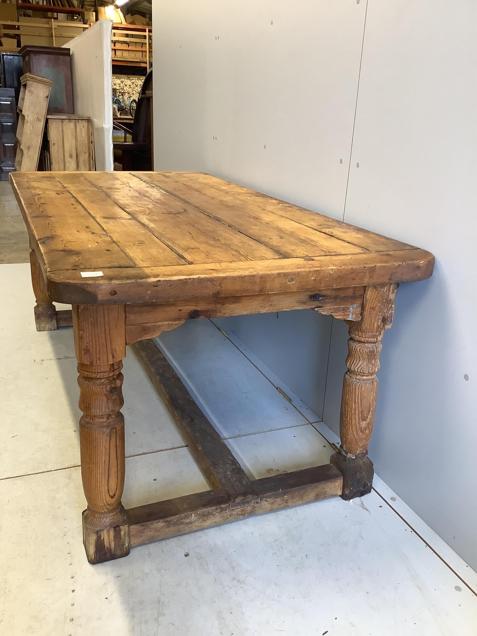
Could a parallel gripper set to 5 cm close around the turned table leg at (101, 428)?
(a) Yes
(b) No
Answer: (b)
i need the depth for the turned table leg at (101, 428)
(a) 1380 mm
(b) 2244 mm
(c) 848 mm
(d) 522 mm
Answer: (b)
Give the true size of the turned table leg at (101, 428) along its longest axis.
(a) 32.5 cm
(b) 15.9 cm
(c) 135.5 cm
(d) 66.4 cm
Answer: (d)
